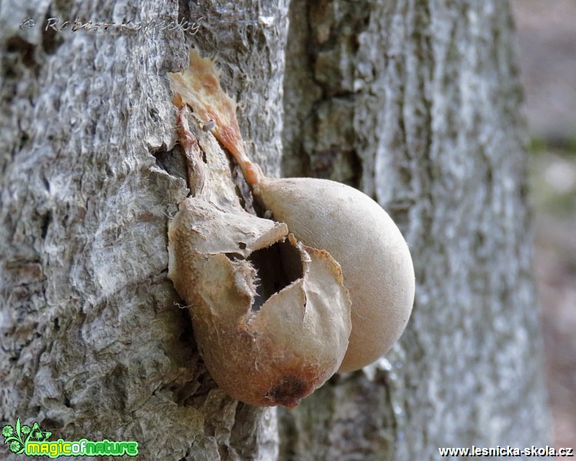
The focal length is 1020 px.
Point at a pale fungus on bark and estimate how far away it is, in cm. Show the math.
Pixel: (282, 265)
Endpoints: (171, 74), (340, 369)
Span in the image = √((340 − 171)² + (369 − 74)²) = 340 px
Real span ≈ 5.3 cm
Distance = focal length × real span / span in the image = 1020 × 5.3 / 340 = 15.9 cm
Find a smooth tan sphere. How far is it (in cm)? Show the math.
Pixel: (354, 253)
Endpoints: (303, 178), (398, 336)
Span in the image = √((398 − 303)² + (336 − 178)²) = 184 px
Real span ≈ 2.9 cm
Distance = focal length × real span / span in the image = 1020 × 2.9 / 184 = 16.1 cm
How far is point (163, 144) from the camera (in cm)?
16.0
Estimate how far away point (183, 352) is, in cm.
16.2
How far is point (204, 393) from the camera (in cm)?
16.8
